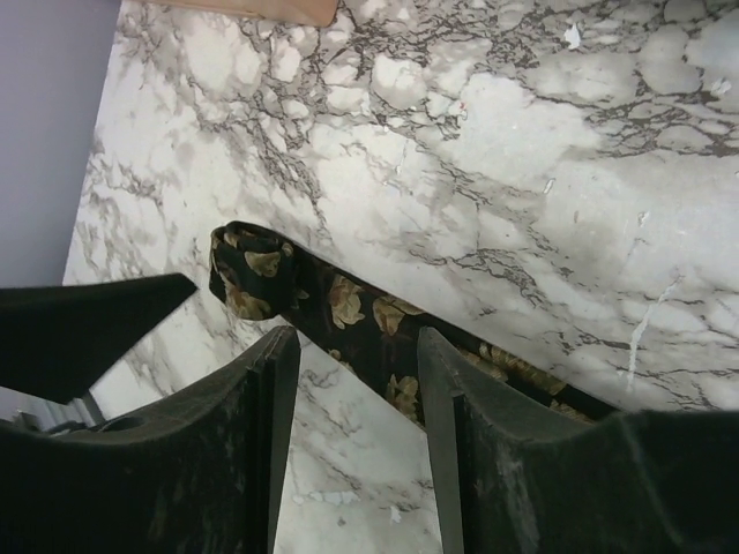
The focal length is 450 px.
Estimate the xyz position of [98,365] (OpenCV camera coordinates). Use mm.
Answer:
(-121, 38, 198)

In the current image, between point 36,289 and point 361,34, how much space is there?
0.197 metres

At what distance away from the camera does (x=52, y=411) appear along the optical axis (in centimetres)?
49.5

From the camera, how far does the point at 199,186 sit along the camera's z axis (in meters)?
0.340

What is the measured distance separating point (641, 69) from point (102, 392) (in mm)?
500

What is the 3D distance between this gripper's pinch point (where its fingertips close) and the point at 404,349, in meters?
0.056

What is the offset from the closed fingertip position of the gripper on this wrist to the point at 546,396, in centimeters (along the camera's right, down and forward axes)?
(7.0, 2.3, 1.7)

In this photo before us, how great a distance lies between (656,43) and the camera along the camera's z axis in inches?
6.12

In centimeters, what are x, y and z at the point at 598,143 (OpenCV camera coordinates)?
(8.4, -5.1, 16.6)

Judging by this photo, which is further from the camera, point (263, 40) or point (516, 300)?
point (263, 40)

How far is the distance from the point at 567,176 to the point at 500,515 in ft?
0.477

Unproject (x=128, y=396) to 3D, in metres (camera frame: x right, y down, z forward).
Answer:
(-0.222, 0.106, 0.407)

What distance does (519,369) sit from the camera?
0.175 meters

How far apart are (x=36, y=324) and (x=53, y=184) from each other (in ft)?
1.441

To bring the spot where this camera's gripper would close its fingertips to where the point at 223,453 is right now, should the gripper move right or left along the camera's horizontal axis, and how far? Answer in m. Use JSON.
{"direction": "left", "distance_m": 0.020}

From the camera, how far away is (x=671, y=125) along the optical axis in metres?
0.152

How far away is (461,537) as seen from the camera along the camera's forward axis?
0.079 m

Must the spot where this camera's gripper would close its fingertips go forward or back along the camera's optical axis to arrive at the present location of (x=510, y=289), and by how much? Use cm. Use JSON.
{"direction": "forward", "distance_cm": 3.7}

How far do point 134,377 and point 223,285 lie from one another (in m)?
0.222

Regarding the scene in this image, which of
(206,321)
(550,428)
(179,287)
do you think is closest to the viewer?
(550,428)

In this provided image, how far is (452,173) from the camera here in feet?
0.672

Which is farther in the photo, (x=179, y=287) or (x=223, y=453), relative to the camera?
(x=179, y=287)

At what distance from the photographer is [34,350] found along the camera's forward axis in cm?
17.4

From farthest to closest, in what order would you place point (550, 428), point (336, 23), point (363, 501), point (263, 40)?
point (263, 40) > point (336, 23) > point (363, 501) > point (550, 428)

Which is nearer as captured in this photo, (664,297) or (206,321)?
(664,297)

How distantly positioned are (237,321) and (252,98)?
0.150m

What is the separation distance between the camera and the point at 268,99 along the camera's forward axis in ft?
0.952
